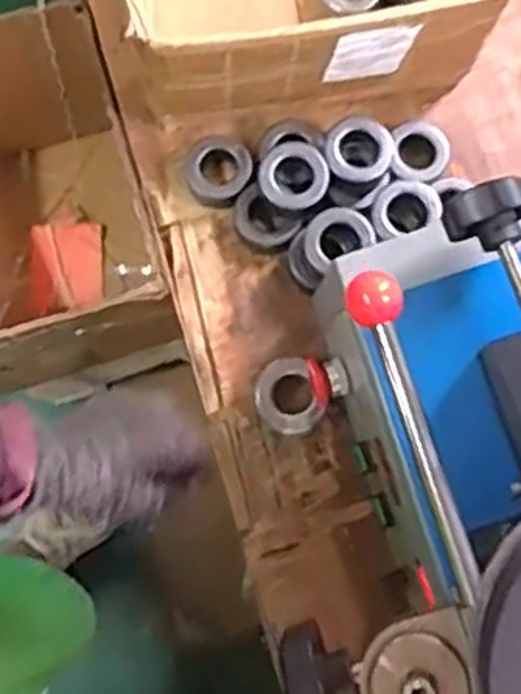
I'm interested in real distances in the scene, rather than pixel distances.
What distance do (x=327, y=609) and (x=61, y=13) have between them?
1.976ft

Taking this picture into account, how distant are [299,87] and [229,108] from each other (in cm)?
6.9

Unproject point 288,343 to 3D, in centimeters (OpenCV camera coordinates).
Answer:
(2.6, -0.7, 78.7)

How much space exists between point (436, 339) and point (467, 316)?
0.03 m

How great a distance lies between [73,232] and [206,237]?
1.149 ft

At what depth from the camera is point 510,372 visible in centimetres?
52.7

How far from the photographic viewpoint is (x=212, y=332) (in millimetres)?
787

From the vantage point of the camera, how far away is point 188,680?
1.34 metres

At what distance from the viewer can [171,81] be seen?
2.261 feet

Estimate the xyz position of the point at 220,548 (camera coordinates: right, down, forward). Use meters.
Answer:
(-0.058, 0.291, 1.393)

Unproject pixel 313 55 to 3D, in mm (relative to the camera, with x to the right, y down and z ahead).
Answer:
(43, -240, 679)

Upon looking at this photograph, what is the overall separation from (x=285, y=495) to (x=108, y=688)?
691 mm

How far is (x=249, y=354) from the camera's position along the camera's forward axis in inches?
30.82

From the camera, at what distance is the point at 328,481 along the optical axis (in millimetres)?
773

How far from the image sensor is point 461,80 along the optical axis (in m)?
0.81

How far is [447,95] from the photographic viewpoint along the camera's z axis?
812 millimetres

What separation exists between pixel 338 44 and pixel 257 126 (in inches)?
6.09

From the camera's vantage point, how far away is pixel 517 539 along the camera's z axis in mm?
398
